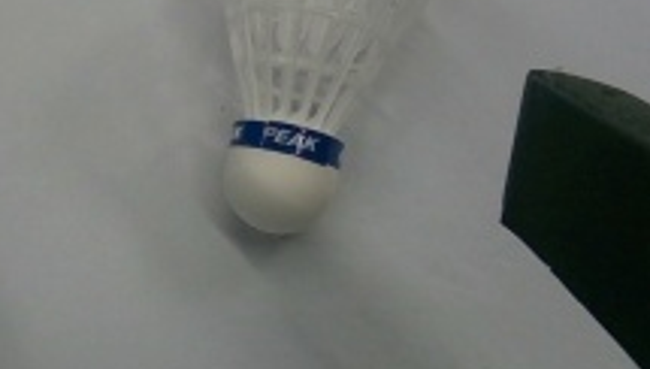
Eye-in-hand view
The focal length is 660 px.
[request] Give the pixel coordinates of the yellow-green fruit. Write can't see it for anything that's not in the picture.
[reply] can't see it
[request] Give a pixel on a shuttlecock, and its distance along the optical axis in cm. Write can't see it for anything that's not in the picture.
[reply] (315, 43), 14 cm
